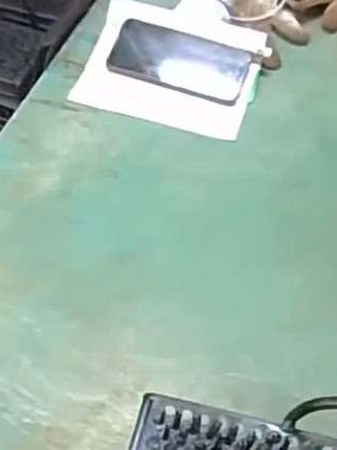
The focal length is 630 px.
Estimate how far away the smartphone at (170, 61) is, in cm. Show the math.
Edge pixels: (114, 43), (244, 81)
True span across the line of sight ≈ 16.3 cm
Apparent span = sqrt((244 - 114)^2 + (81 - 43)^2) = 135 px
Distance from the camera = focal length * true span / apparent span = 630 * 16.3 / 135 = 76.1 cm
